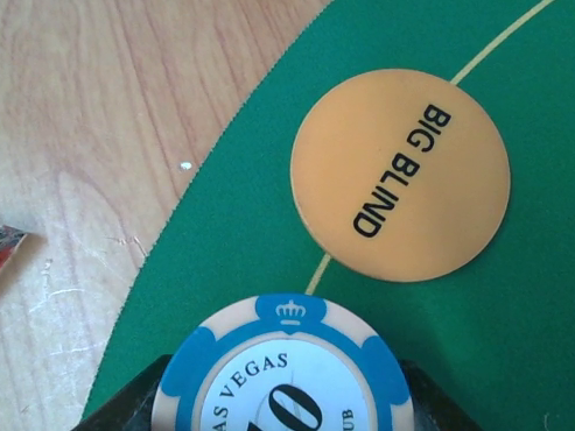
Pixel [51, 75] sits 0.11 m from the camera.
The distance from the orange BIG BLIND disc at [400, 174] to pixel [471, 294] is 0.03 m.
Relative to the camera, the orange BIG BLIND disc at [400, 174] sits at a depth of 0.10 m.
